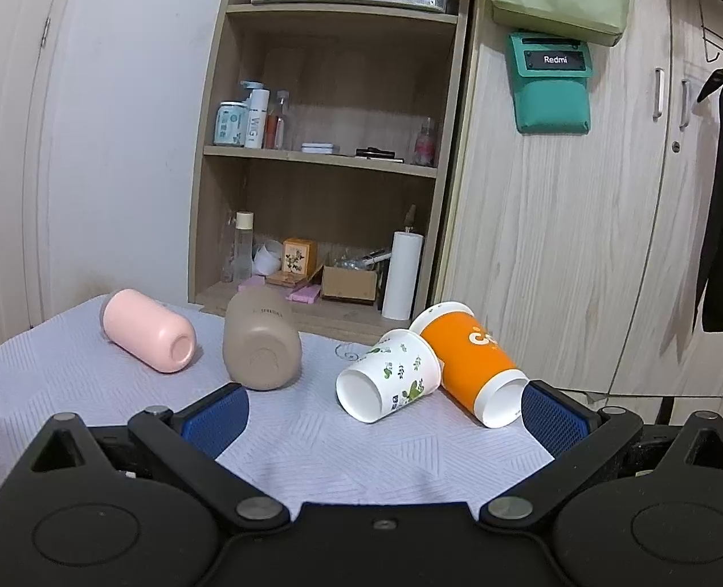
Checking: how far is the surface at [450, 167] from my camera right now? 28.7 in.
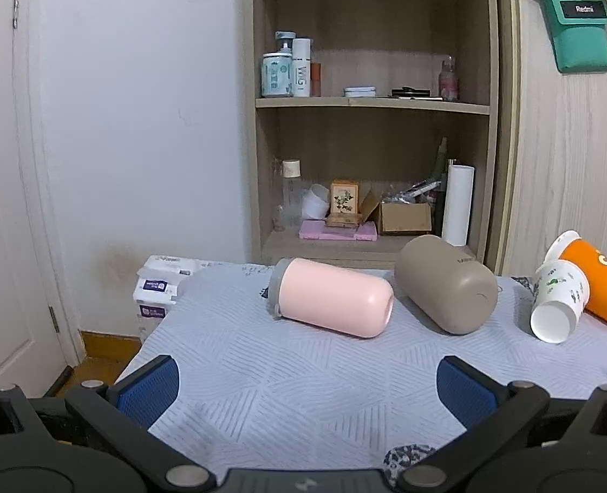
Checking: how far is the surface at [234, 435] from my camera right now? 10.1 in.
